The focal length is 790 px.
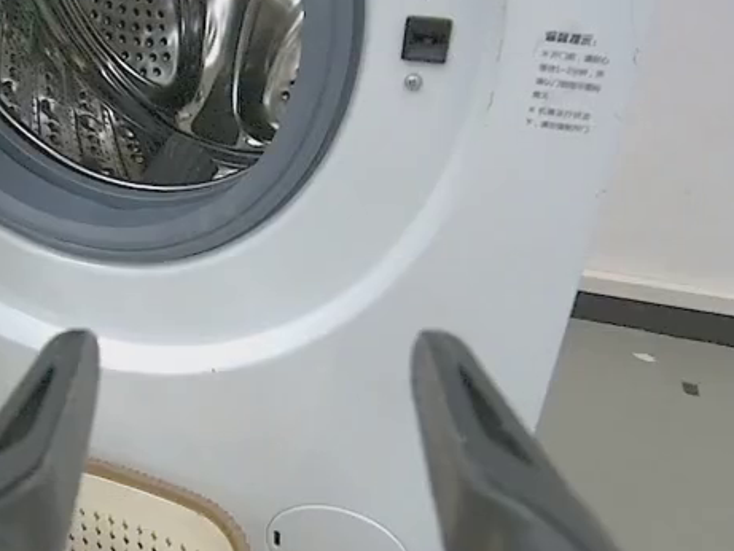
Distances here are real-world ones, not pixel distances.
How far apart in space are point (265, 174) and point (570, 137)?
167 mm

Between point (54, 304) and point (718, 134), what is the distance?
2.321 ft

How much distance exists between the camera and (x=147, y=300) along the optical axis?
0.52m

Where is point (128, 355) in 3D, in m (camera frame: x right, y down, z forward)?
(-0.170, 0.058, 0.535)

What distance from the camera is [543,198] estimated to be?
1.355 feet

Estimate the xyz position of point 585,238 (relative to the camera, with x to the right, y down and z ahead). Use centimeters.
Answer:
(10.9, -1.8, 42.1)

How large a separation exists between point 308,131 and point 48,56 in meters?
0.49

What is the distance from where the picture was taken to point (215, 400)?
53.1 centimetres

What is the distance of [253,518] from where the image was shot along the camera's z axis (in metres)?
0.59

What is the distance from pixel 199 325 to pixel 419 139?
7.81 inches

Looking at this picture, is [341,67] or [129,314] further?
[129,314]

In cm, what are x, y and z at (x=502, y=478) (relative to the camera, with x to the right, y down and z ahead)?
(1.4, 2.2, 8.6)

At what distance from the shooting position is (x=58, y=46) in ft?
2.67

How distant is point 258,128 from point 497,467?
31.19 inches

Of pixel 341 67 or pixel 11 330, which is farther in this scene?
pixel 11 330

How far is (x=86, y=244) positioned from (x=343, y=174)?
7.28 inches

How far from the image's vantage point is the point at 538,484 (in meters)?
0.09

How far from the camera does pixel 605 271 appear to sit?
0.99 meters

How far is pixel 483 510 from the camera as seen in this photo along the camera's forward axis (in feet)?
0.28

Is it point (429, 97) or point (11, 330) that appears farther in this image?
point (11, 330)

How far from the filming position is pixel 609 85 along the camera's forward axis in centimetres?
37.9
